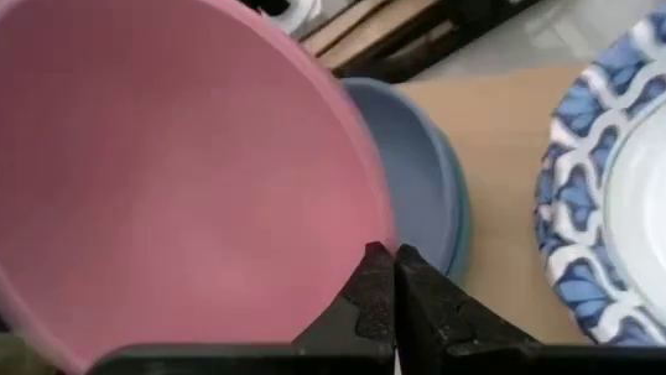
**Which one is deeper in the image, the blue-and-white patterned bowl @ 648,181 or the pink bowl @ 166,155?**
The blue-and-white patterned bowl is more distant.

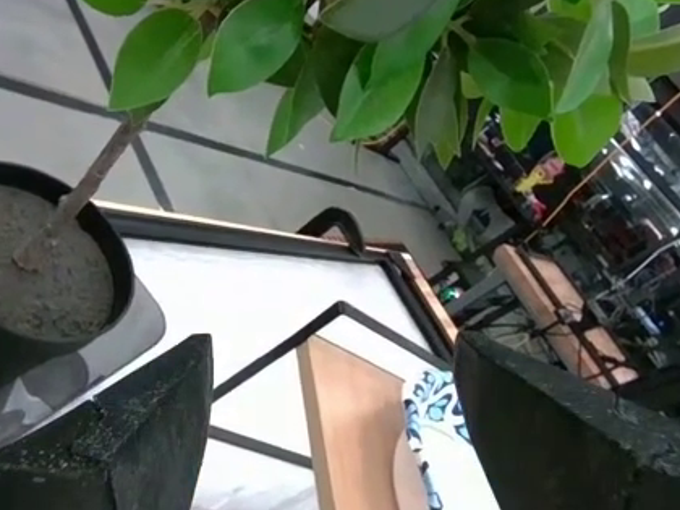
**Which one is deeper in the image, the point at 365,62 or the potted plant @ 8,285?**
The potted plant @ 8,285 is more distant.

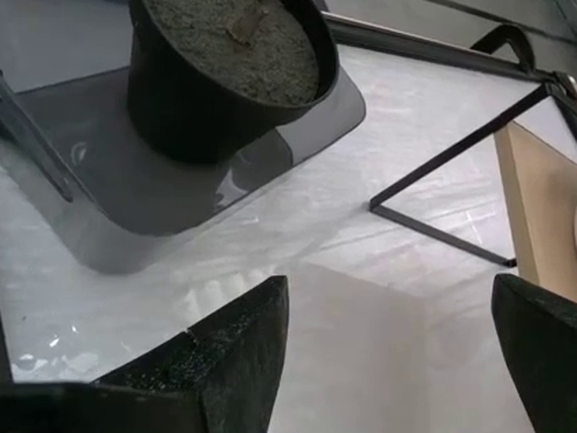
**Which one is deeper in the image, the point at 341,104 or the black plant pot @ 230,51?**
The point at 341,104 is more distant.

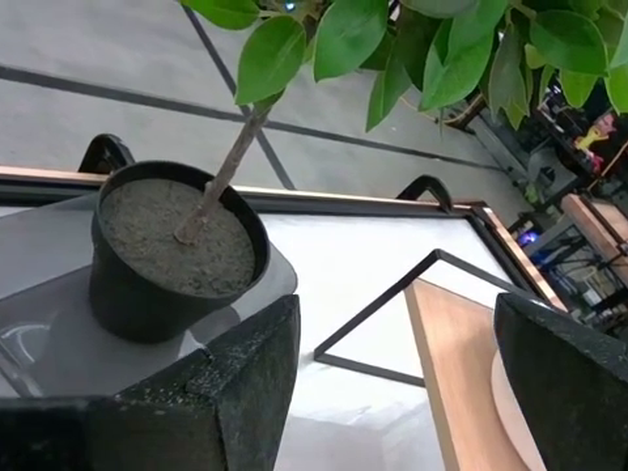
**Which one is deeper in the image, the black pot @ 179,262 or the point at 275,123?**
The point at 275,123 is more distant.

